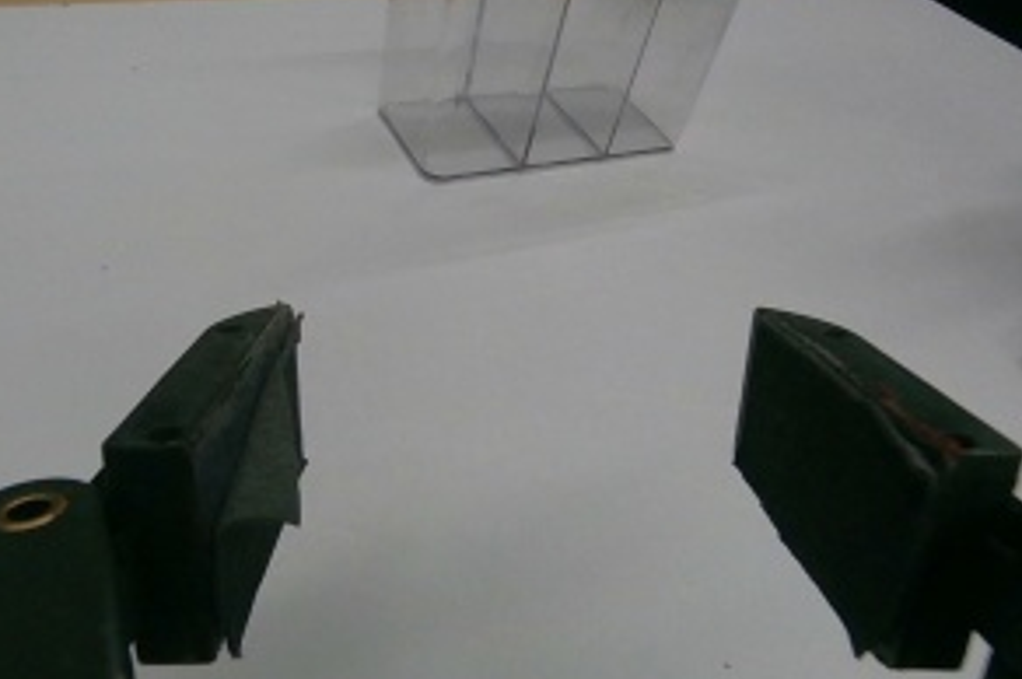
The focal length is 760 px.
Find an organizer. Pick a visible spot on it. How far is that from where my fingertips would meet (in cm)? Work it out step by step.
Where the fingertips would meet: at (513, 376), depth ≈ 11.4 cm
Organizer: at (558, 12), depth ≈ 26.4 cm
Ahead = object depth − fingertip depth = 26.4 − 11.4 = 15.0 cm
Right of the fingertips ≈ 2.8 cm
Down from the fingertips ≈ -11.7 cm
Distance = √(ahead² + right² + down²) = √(15.0² + 2.8² + (-11.7)²) = 19.2 cm
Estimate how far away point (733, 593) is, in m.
0.195
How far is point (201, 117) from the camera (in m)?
0.304
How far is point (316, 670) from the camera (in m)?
0.165
